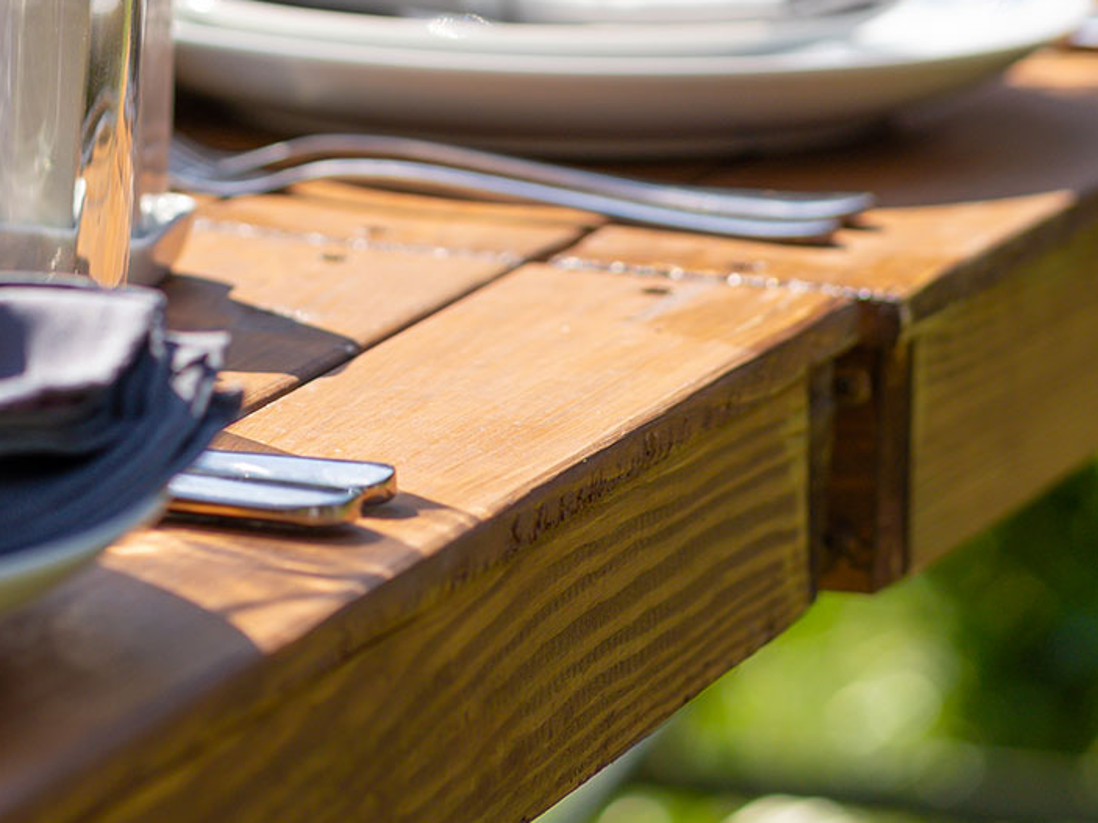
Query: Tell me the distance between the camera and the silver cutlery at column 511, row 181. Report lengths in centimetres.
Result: 120
